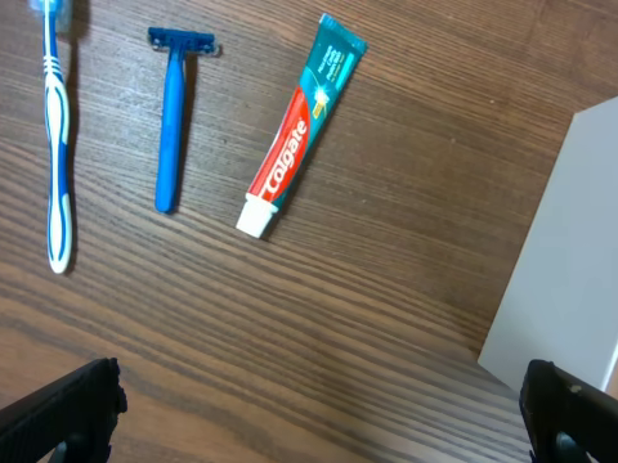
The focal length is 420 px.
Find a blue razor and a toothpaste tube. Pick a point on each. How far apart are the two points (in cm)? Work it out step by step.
Blue razor: pixel (184, 43), depth ≈ 25.4 cm
Toothpaste tube: pixel (339, 46), depth ≈ 26.1 cm
Offset in the image plane ≈ 9.5 cm
Depth offset = 26.1 - 25.4 = 0.7 cm
Total distance = sqrt(offset in the image plane^2 + depth offset^2) = sqrt(9.5^2 + 0.7^2) = 9.5 cm
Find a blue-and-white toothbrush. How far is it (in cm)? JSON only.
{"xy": [58, 226], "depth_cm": 25.4}
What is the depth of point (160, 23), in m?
0.264
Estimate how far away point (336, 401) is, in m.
0.275
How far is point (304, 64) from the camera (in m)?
0.257
